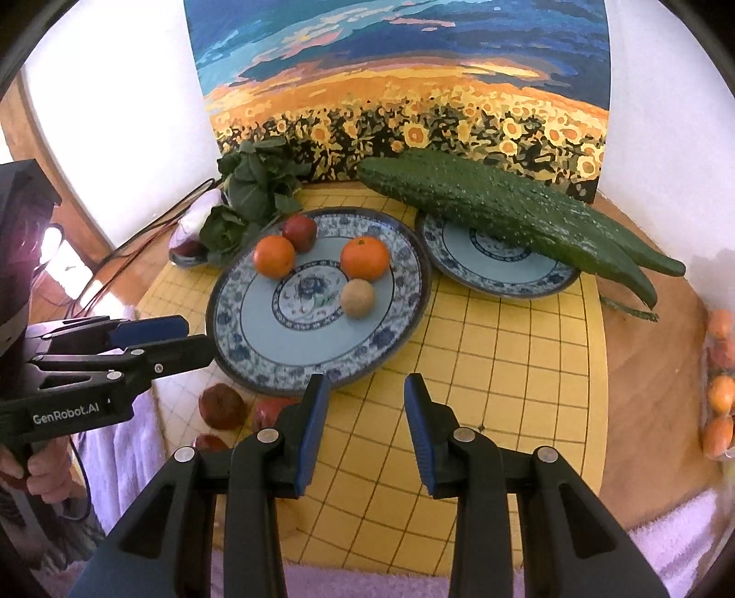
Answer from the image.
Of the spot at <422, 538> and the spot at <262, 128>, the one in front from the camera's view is the spot at <422, 538>.
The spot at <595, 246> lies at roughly 14.4 cm from the camera.
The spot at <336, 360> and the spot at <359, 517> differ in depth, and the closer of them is the spot at <359, 517>.
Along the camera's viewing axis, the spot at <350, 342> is 18.1 cm out.
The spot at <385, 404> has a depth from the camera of 15.9 cm.
